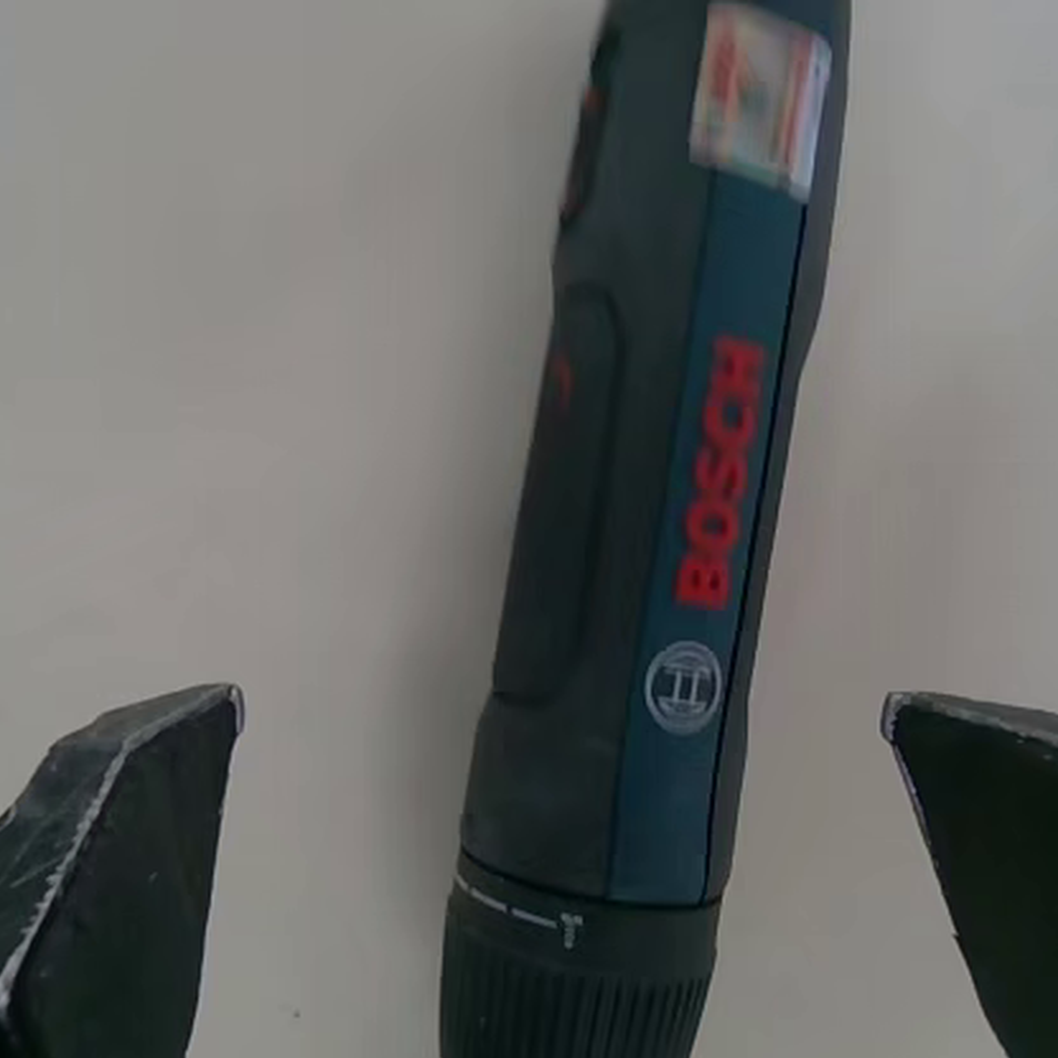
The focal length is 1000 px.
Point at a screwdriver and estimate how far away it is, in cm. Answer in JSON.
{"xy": [659, 560], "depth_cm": 11.6}
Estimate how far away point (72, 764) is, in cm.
7.3
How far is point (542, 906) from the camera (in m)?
0.117
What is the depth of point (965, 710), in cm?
9.2
